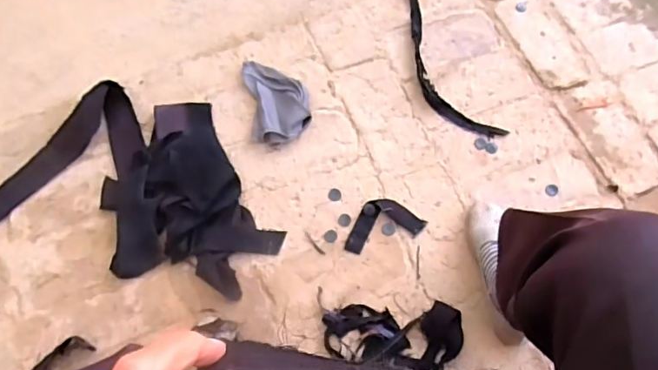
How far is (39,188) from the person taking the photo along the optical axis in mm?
916

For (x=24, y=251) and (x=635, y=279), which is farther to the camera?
(x=24, y=251)

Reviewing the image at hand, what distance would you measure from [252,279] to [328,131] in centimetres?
29.5

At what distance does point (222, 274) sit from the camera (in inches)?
31.82

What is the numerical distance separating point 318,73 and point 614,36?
0.594 metres

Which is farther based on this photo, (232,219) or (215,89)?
(215,89)

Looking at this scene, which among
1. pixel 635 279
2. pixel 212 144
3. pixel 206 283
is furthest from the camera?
pixel 212 144

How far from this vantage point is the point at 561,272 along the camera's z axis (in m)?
0.357

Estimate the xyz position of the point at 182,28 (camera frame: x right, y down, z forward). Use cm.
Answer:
(-28.0, -30.4, 105.0)

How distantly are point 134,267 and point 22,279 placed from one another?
0.589ft

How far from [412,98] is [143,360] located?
0.795 metres

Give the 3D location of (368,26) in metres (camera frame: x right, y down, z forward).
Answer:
(0.082, -0.310, 1.012)

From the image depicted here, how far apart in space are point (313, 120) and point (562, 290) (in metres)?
0.640

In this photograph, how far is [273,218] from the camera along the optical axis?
0.852 metres

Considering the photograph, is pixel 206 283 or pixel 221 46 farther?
pixel 221 46

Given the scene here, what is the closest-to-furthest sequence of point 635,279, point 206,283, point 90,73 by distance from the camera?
point 635,279 → point 206,283 → point 90,73

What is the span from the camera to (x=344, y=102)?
941 millimetres

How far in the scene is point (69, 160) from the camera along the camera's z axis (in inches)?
36.77

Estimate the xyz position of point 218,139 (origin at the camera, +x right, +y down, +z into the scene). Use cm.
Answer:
(-19.0, -7.7, 91.9)

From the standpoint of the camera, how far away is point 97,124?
948 mm

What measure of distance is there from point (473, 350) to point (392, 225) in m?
0.237

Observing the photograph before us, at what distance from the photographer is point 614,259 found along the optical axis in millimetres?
316

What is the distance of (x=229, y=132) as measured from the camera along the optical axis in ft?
3.071
